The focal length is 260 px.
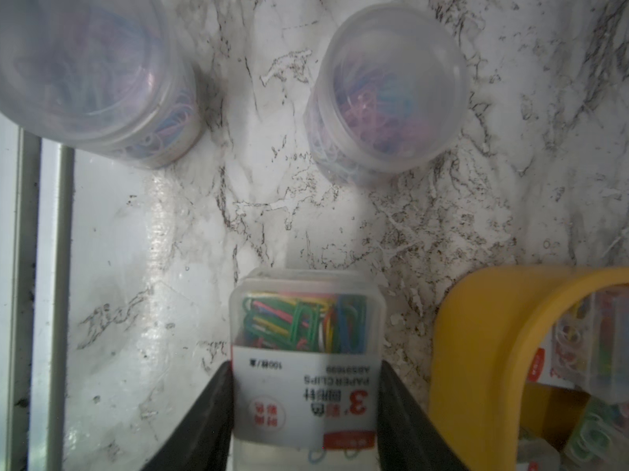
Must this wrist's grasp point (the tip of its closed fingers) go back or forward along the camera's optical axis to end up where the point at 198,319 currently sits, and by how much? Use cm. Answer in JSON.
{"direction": "forward", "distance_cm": 4.7}

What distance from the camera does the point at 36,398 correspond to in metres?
0.131

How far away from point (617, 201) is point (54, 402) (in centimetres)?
36.9

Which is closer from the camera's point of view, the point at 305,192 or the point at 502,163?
the point at 305,192

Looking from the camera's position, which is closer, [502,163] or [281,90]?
[281,90]

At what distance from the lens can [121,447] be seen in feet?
0.462

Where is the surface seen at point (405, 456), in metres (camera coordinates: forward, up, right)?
(0.072, -0.054, 0.024)

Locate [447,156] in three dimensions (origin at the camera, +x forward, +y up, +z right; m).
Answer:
(0.166, 0.046, 0.082)

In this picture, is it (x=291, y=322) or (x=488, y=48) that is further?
(x=488, y=48)

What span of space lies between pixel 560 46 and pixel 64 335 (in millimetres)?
338

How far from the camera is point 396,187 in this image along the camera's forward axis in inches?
6.34

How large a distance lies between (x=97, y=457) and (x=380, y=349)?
6.54 inches

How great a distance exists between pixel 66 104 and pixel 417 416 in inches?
5.37

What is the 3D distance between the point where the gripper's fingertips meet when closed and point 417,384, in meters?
0.109

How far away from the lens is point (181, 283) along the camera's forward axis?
14.1 centimetres

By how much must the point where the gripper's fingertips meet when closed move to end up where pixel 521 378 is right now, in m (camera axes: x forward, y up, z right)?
(0.008, -0.002, 0.081)

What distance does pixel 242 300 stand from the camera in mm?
80

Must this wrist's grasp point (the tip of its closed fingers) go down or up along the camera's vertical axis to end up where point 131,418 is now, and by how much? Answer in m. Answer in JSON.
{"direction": "down", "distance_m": 0.044}

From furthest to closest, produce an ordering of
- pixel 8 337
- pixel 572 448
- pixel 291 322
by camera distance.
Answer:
pixel 572 448
pixel 8 337
pixel 291 322

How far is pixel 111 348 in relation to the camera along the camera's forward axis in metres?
0.137

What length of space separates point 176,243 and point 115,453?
110 mm

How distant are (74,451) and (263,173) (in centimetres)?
17.0

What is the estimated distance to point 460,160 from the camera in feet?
0.552

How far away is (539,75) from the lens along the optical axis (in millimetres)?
176

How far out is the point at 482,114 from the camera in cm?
17.0

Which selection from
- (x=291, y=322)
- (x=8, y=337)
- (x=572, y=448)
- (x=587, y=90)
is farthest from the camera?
(x=587, y=90)

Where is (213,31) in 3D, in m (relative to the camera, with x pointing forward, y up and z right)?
(0.136, 0.101, -0.054)
